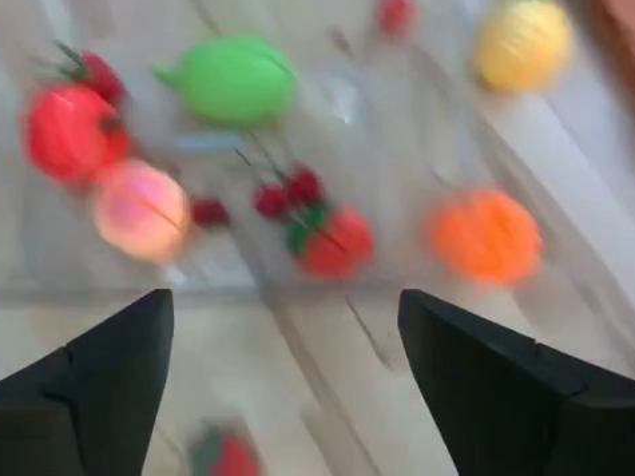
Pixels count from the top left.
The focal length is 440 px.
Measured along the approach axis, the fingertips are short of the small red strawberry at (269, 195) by 15.2 cm.
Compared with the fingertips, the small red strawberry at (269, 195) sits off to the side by 0.5 cm left.
